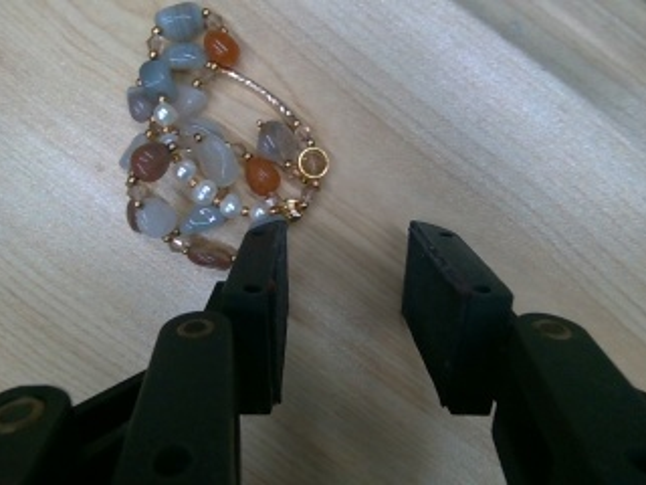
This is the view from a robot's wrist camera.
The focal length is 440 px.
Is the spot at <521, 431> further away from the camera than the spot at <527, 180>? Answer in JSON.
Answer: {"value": false}
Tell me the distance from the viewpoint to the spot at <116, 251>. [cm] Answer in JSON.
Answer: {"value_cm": 11.2}
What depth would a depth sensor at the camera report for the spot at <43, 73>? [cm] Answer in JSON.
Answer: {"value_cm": 10.8}
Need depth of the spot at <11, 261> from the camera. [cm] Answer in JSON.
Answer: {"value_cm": 11.2}
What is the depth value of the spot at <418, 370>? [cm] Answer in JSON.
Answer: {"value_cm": 11.4}
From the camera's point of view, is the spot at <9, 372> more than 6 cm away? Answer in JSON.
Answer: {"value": true}
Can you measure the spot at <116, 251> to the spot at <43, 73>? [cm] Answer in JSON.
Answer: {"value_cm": 4.8}
